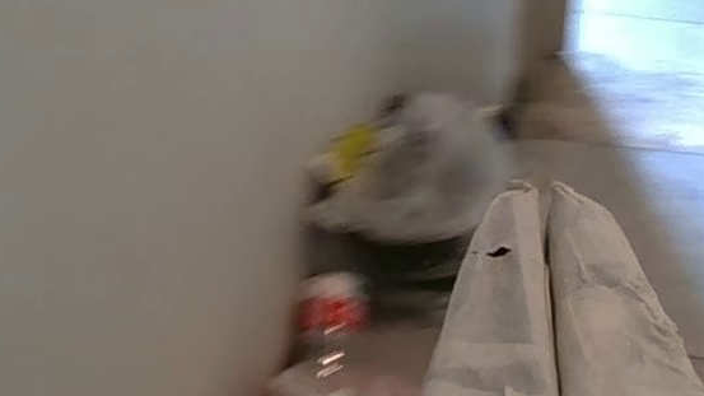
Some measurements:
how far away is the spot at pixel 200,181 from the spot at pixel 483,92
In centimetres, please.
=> 61.8 cm.
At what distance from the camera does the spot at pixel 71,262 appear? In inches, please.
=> 19.5 in.
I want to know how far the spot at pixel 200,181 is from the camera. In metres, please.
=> 0.642 m.
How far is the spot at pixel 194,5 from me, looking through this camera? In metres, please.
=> 0.606 m.
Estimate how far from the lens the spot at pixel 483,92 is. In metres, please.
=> 1.166 m.
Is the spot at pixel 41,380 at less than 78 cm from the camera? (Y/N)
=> Y.
